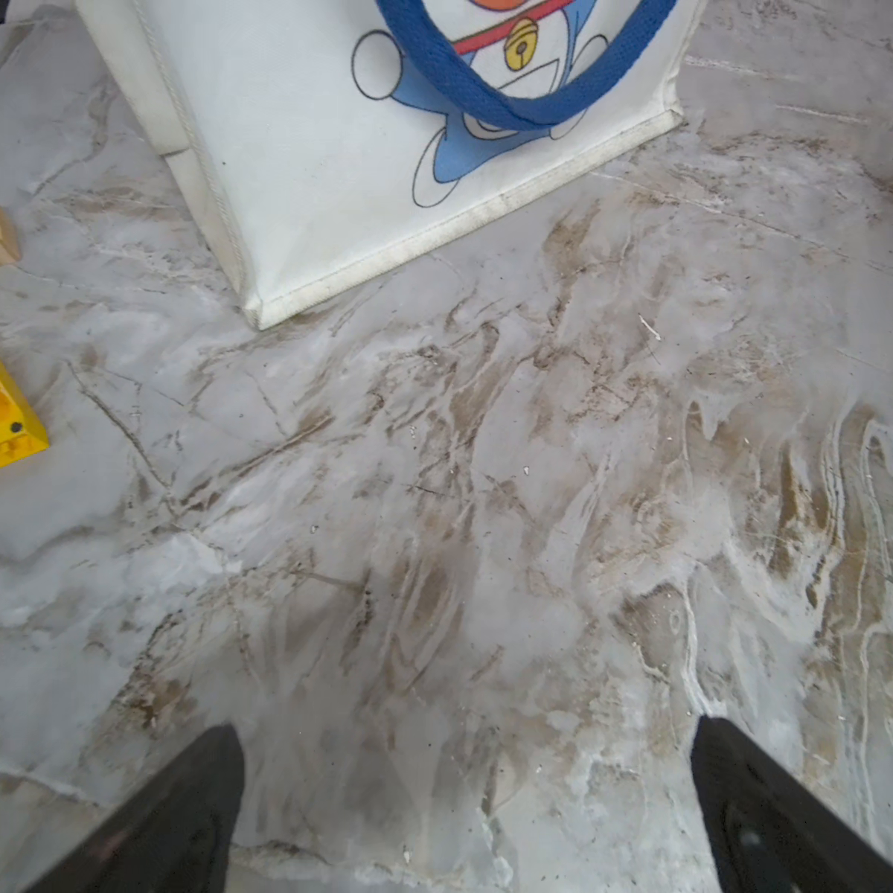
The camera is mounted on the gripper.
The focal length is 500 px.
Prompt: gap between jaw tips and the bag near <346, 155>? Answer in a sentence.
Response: The bag near <346, 155> sits 23.6 cm from the gripper's fingertips.

